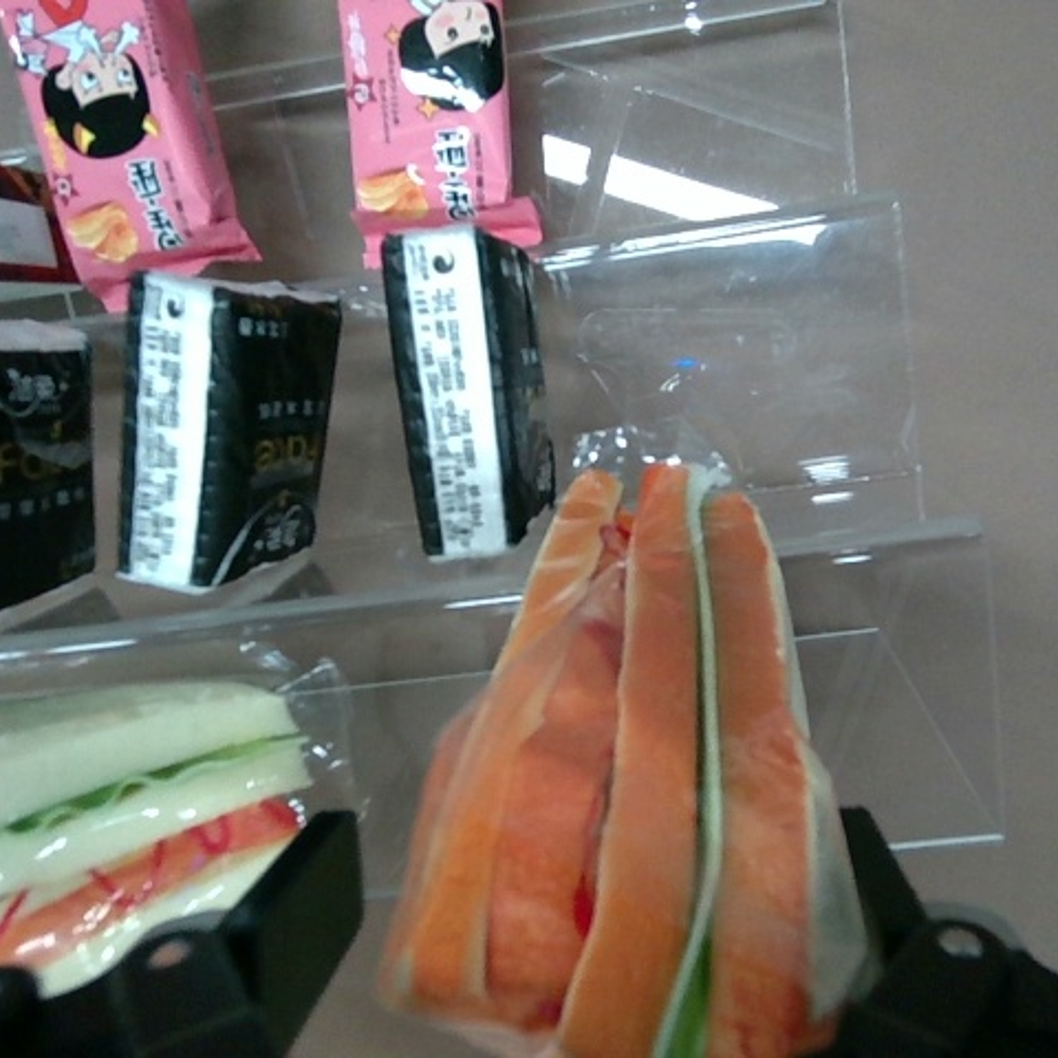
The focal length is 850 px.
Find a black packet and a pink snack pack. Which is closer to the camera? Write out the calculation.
Black packet: at (230, 362), depth ~ 19.6 cm
Pink snack pack: at (106, 67), depth ~ 25.5 cm
Comparison: 19.6 < 25.5
Closer to the camera: black packet
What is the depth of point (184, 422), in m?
0.197
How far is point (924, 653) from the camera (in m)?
0.341
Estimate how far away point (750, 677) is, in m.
0.131
